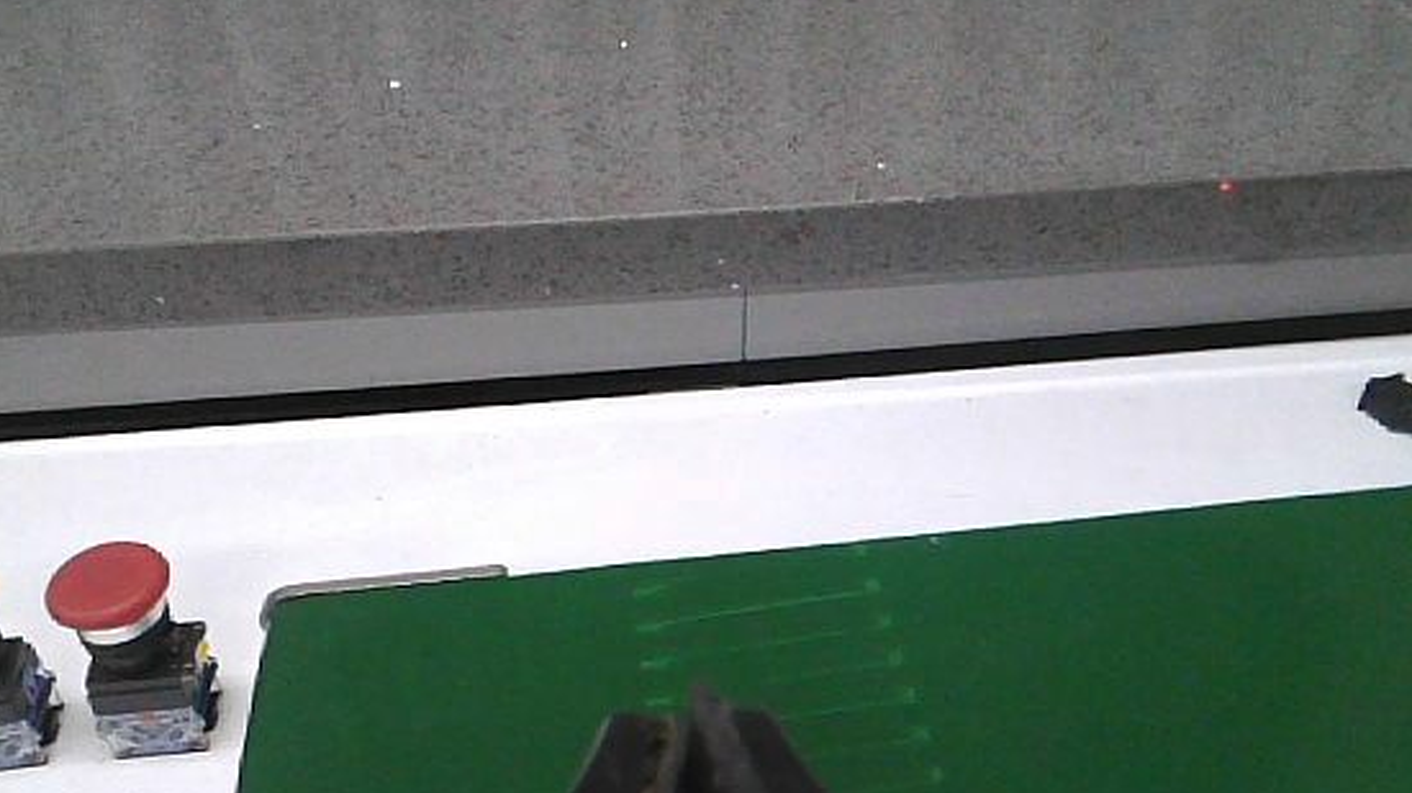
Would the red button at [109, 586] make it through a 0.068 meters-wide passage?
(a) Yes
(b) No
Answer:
(a) Yes
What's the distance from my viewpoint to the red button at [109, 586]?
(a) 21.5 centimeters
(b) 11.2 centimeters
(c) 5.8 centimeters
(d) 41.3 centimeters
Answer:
(d) 41.3 centimeters
